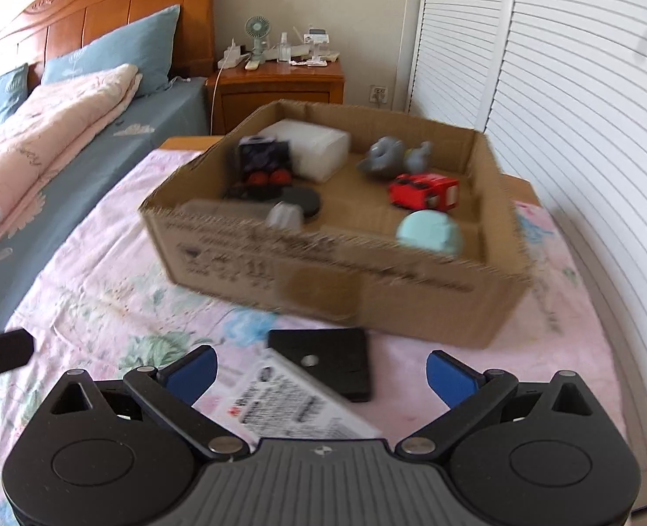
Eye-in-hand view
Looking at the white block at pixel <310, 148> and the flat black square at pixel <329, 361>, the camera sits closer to the flat black square.
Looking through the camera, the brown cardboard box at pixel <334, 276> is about 187 millimetres away.
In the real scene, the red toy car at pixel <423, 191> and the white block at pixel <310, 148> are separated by 114 millimetres, point to point.
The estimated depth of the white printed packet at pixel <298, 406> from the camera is 165 millimetres.
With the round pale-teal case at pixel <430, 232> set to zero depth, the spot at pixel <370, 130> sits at 121 millimetres.
